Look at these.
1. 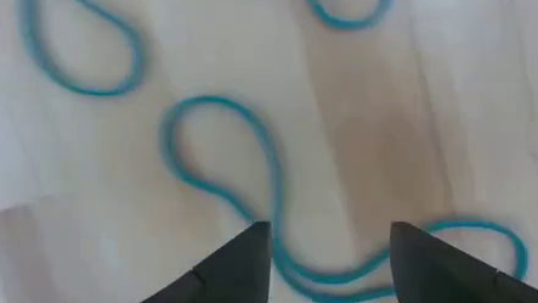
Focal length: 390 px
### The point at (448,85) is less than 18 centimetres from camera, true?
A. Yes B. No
A.

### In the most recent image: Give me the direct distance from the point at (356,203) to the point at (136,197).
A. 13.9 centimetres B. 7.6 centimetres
B.

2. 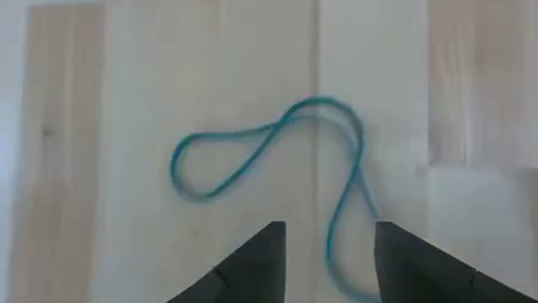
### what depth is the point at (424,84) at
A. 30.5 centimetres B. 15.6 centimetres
B.

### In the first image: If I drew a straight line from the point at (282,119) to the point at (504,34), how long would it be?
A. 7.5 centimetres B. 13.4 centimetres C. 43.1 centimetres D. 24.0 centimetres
A.

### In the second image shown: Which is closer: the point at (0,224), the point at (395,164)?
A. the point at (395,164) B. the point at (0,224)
A.

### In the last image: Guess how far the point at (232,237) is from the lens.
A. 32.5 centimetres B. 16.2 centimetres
B.

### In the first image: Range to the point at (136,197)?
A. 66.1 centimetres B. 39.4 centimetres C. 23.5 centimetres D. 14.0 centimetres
D.

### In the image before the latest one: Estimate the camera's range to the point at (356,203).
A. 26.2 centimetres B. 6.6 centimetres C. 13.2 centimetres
C.

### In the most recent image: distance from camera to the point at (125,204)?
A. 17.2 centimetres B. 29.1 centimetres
A.

